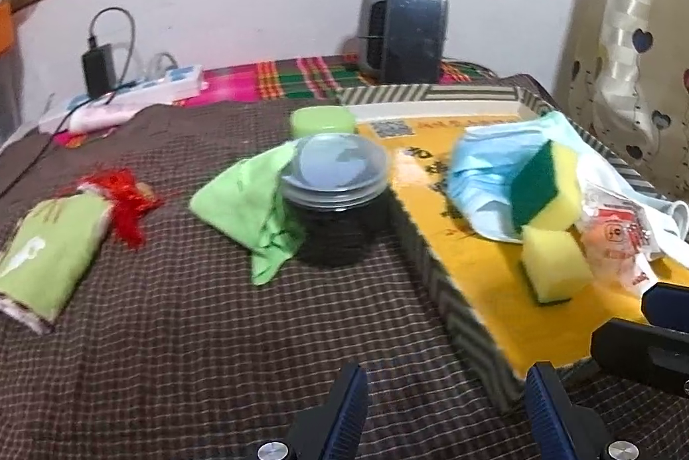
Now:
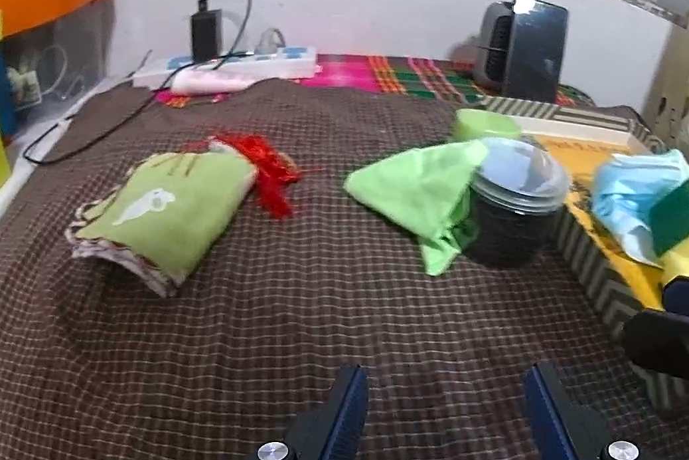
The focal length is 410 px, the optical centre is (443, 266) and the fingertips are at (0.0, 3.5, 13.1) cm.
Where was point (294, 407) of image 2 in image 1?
[127, 423]
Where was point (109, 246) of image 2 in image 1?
out of view
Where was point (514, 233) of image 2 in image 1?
[337, 231]
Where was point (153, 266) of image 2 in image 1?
[27, 310]
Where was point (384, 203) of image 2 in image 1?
[218, 218]
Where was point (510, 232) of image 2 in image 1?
[332, 231]
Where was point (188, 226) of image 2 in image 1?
[54, 269]
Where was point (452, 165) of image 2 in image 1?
[266, 171]
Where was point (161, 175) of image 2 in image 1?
[39, 223]
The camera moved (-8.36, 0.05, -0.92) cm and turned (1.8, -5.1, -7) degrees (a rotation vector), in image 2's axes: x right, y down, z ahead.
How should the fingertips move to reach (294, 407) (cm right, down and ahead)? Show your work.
Match in image 1: (127, 423)
Lens distortion: too large to triangulate
Depth by eye ≈ 16.5 cm
Right of the camera ≈ -6.6 cm
Down from the camera ≈ 6.2 cm
Offset = (right, down, depth) - fingertips = (-6.6, 6.2, 16.5) - (0.0, 3.5, 13.1) = (-6.6, 2.7, 3.4) cm
Would closing now pinch that exact spot? no
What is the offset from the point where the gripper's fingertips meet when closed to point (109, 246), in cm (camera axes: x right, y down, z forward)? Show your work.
Match in image 1: out of view, so can't triangulate
Depth by eye ≈ 16.4 cm
Right of the camera ≈ -17.8 cm
Down from the camera ≈ -1.1 cm
Offset = (right, down, depth) - fingertips = (-17.8, -1.1, 16.4) - (0.0, 3.5, 13.1) = (-17.8, -4.6, 3.3) cm
Would closing now pinch that exact spot? no
